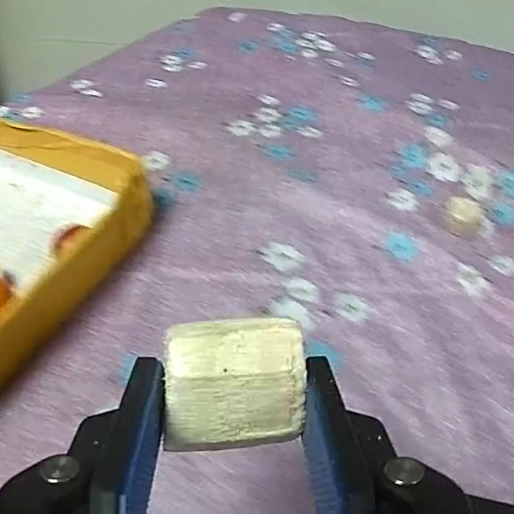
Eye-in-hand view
[INFO] spatial distance the block seen at [235, 377] to the purple cloth seen at [297, 217]: 9 inches.
[INFO] width of the block seen at [235, 377]: 1 inch.
